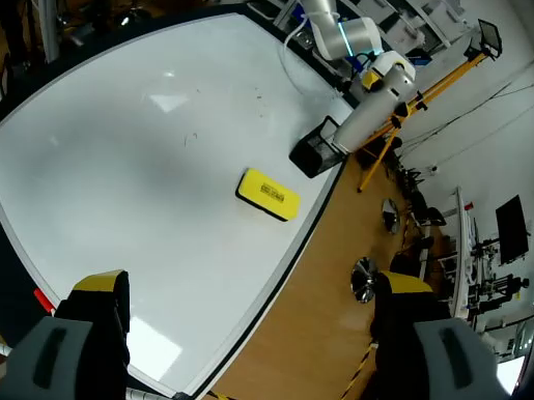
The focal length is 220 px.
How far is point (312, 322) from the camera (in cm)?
113.8
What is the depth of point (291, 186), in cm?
42.5
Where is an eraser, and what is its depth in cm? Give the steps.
Location: (268, 195)
Edge pixels: (240, 179), (297, 213)
Size in pixels = √((297 - 240)² + (213 - 179)²) = 66 px
Actual size ≈ 11.7 cm
Distance from the camera = focal length × actual size / size in pixels = 220 × 11.7 / 66 = 39.0 cm
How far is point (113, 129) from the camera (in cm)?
31.0
